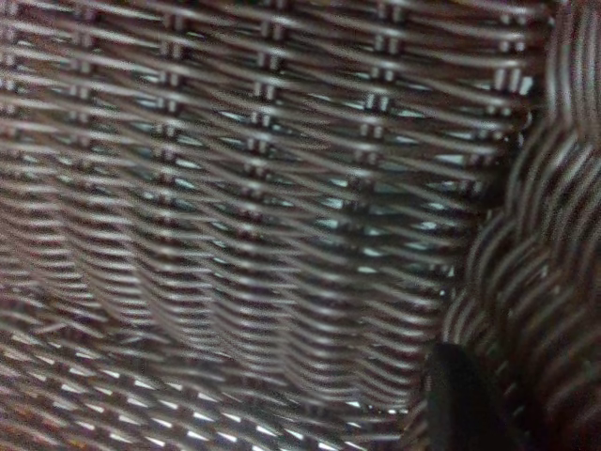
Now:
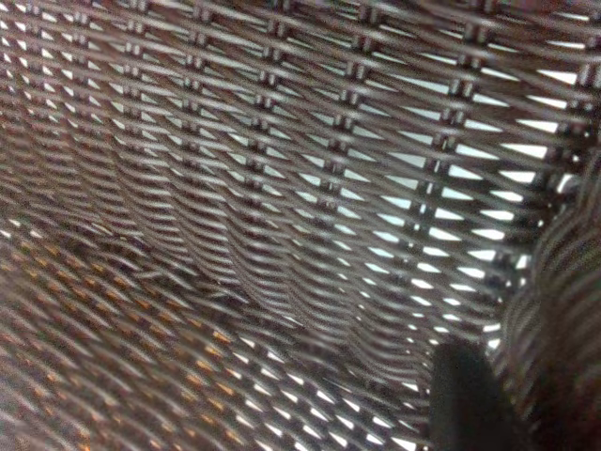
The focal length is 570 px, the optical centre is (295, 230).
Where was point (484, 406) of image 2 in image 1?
on the gripper
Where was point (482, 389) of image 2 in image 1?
on the gripper
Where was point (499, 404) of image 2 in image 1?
on the gripper
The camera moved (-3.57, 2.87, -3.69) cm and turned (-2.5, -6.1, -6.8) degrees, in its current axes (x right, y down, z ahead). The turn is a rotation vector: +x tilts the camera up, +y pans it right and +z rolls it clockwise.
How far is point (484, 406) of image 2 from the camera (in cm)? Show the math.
Match in image 1: it moves with the camera, so can't triangulate
Estimated depth ≈ 9.6 cm
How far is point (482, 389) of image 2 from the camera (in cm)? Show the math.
Match in image 1: it moves with the camera, so can't triangulate
Estimated depth ≈ 10.1 cm
